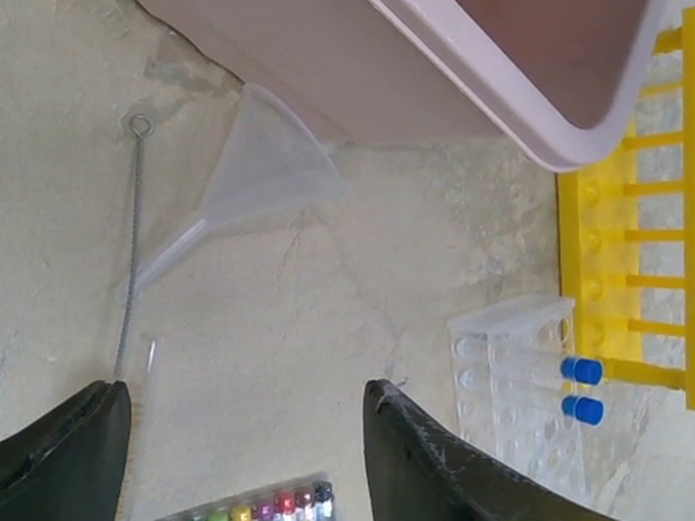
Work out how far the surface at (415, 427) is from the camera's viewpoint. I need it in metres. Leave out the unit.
0.110
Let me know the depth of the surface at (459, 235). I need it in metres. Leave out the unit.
0.407
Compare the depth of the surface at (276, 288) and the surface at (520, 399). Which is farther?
surface at (520, 399)
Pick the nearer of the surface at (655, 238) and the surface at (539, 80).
surface at (539, 80)
